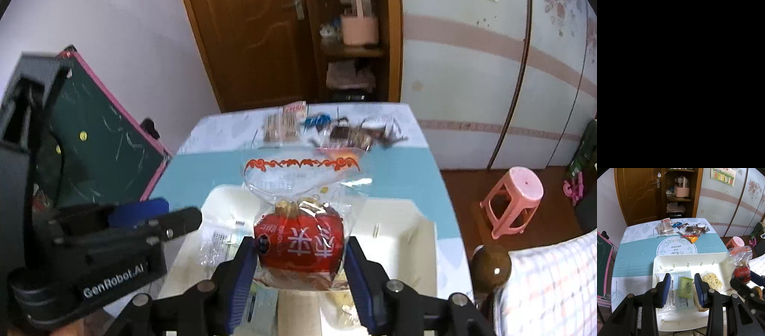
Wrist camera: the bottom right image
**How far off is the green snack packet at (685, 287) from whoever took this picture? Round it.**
Looks like 23 cm.

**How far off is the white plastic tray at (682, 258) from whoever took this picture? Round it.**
Looks like 29 cm.

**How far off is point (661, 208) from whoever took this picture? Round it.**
Looks like 137 cm.

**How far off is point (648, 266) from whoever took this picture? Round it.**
Looks like 33 cm.

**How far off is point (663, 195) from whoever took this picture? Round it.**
Looks like 114 cm.

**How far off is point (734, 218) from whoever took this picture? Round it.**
Looks like 111 cm.

